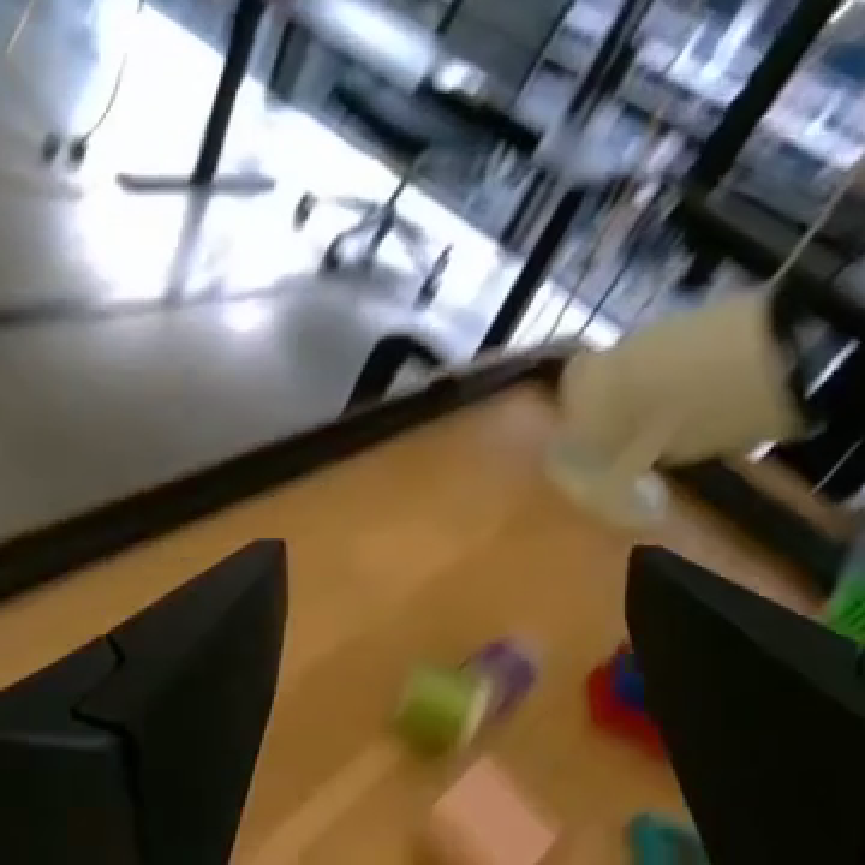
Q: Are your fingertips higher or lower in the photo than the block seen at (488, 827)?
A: higher
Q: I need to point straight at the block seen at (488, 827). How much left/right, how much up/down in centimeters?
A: 3.3 right; 19.8 down
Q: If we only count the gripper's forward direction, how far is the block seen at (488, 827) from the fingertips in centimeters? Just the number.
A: 14.4
